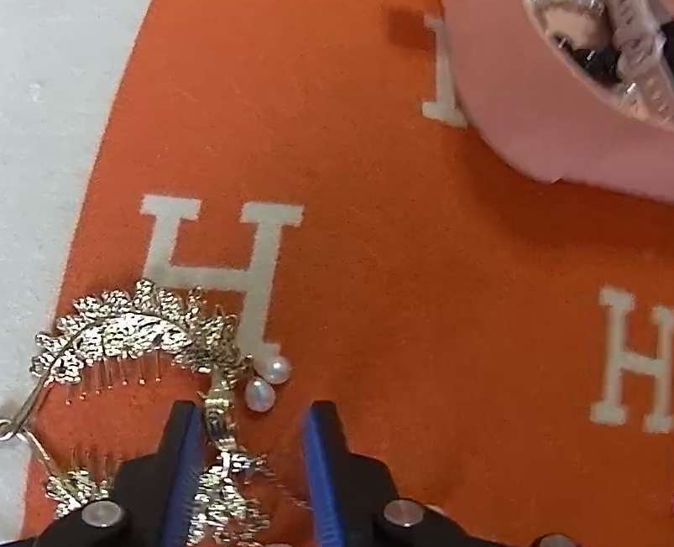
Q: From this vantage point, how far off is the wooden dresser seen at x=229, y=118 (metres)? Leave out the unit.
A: no wooden dresser in this image
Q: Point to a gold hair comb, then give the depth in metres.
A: x=136, y=345, 0.129 metres
